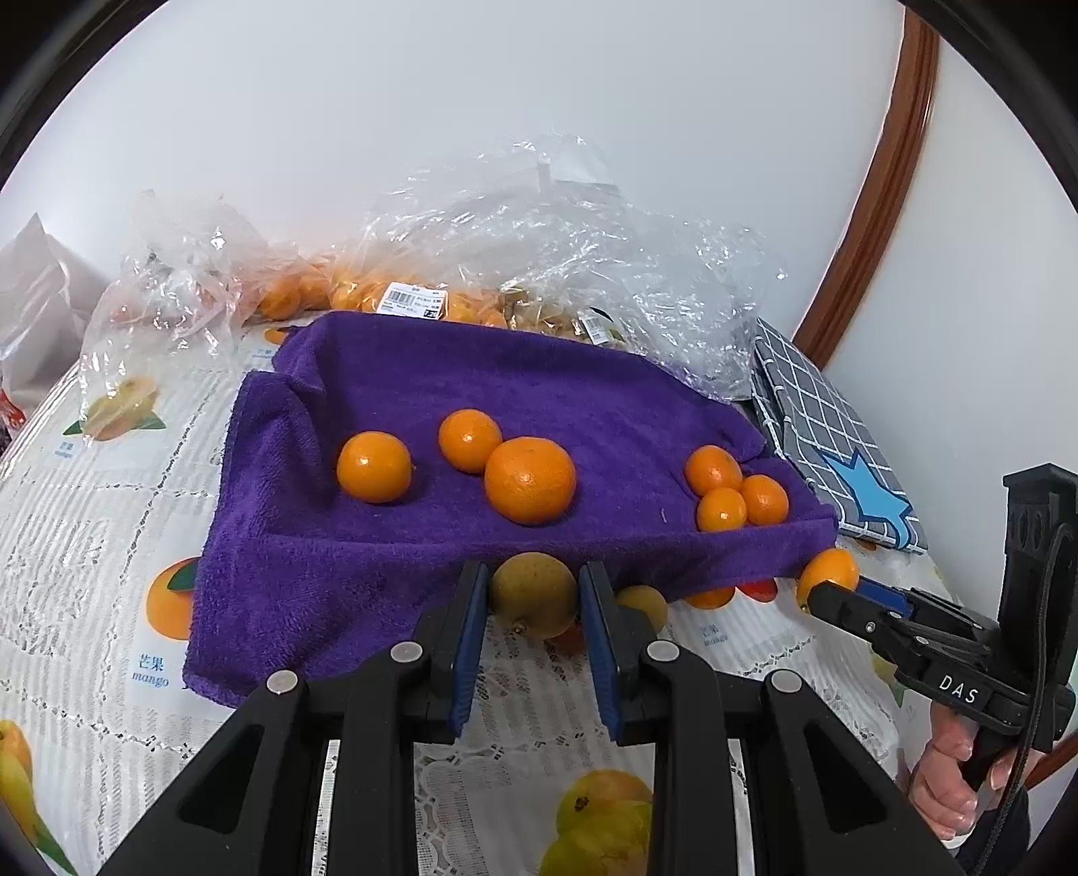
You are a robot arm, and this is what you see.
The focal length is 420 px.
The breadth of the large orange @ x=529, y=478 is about 42 millimetres.
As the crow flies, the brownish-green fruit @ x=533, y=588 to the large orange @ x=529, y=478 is 75 millimetres.
